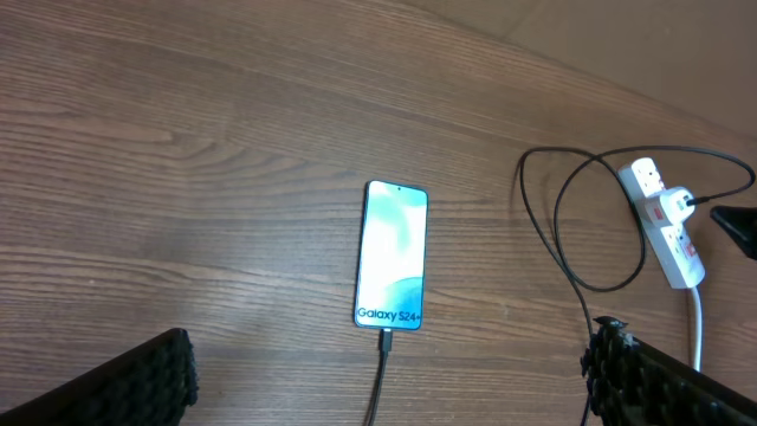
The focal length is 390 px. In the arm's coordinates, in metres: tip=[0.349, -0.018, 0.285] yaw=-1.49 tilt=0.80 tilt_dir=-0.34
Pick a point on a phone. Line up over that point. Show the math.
Phone: pixel (393, 246)
Spot straight below the gripper: (254, 324)
Error right in the image ≈ 0.137 m
Error up in the image ≈ 0.082 m
Image right, in the arm's axes = (cos(yaw), sin(yaw)) = (cos(-1.49), sin(-1.49)) = (0.081, -0.997)
Image up, in the arm's axes = (-sin(yaw), cos(yaw)) = (0.997, 0.081)
Move = error right × image right + error up × image up = 0.137 × (0.081, -0.997) + 0.082 × (0.997, 0.081) = (0.093, -0.130) m
Target = tip + move = (0.349, -0.018) + (0.093, -0.130) = (0.442, -0.148) m
Distance to move = √(0.093² + (-0.130)²) = 0.160 m
Lined up to begin with (within 0.02 m)? 0.160 ≥ 0.02, so no
